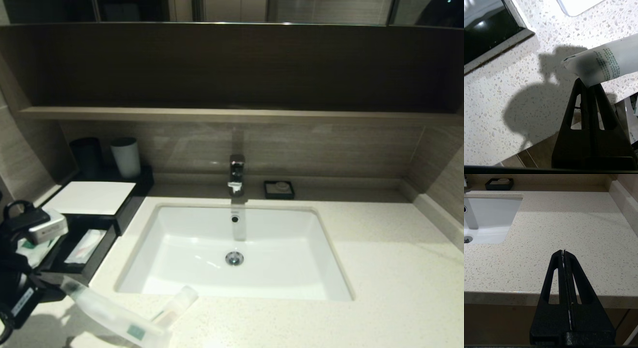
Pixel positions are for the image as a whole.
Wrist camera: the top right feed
- Please give distance of the spot at pixel (540, 18) from the spot at pixel (561, 10). In centimeters, please.
- 2.8 cm
- How far is the spot at pixel (466, 119) from where the picture was taken (centimeters)?
- 24.8 cm
- For my depth test, please say which of the spot at pixel (637, 79) and the spot at pixel (524, 144) is the farther object.
- the spot at pixel (524, 144)
